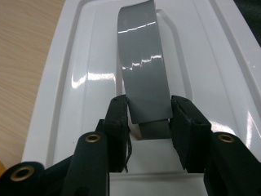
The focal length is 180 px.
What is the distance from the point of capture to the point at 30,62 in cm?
33.0

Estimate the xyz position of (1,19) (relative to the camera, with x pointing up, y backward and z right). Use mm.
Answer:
(179, -405, -293)

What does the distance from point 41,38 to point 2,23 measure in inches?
4.64

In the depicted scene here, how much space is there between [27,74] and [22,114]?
8.0cm

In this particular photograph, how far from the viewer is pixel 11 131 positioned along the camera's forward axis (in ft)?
0.856

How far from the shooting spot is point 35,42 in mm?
358

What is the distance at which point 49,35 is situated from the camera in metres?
0.364

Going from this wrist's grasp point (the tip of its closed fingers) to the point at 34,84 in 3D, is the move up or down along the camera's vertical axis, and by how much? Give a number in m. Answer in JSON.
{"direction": "up", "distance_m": 0.031}

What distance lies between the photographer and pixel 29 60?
1.093 feet

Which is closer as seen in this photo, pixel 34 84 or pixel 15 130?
pixel 15 130

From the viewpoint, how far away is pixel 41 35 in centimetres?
36.6

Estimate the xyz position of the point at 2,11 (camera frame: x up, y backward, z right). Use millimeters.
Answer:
(202, -419, -302)

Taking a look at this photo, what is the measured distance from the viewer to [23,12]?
41.2 centimetres

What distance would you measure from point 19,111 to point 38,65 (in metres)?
0.093

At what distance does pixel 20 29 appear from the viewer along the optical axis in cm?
38.1

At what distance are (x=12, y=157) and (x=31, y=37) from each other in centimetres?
24.4

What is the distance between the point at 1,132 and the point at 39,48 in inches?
6.71

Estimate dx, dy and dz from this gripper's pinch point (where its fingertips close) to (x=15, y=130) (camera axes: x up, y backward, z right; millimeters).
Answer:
(-39, -150, -181)

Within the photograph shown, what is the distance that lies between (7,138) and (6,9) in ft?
1.108

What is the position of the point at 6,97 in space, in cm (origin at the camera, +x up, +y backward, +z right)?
(0.1, -29.3, -20.3)

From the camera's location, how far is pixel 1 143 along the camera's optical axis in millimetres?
253
